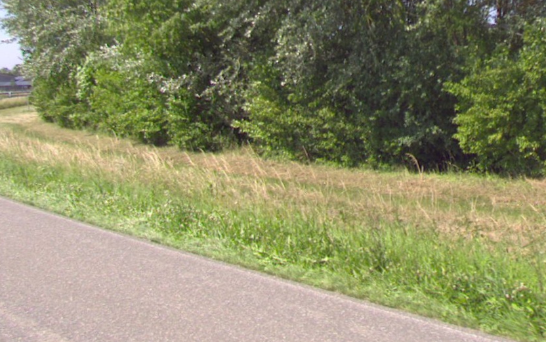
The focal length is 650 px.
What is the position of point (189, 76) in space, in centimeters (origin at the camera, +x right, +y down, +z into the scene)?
(-305, -341, 2461)

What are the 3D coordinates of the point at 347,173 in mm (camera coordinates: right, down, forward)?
(2019, 68, 17583)

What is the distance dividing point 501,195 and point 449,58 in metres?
5.76

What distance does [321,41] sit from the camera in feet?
53.5

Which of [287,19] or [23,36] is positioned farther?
[23,36]

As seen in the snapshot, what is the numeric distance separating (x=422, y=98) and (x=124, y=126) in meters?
18.3

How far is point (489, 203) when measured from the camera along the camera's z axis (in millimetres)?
12998

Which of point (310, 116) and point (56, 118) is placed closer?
point (310, 116)

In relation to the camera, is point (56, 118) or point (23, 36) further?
point (56, 118)

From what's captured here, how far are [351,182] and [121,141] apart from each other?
17.5m

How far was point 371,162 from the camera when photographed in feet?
57.1

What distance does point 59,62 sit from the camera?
37.1 metres

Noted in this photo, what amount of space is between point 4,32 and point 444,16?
124 feet

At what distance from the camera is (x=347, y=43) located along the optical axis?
17241 mm

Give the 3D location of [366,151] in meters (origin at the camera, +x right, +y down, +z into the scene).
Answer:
(2.64, -0.53, 18.31)

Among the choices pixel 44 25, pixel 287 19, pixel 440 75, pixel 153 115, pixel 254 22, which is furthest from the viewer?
pixel 44 25

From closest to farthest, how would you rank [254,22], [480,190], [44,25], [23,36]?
[480,190] < [254,22] < [44,25] < [23,36]

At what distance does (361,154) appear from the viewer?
1813cm

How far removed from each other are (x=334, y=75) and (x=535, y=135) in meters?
5.85

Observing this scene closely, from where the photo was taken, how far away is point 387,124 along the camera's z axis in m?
17.6

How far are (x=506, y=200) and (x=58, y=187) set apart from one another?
8385 mm

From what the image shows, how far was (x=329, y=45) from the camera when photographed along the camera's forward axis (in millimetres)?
17349

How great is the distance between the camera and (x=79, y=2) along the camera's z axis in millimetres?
40016
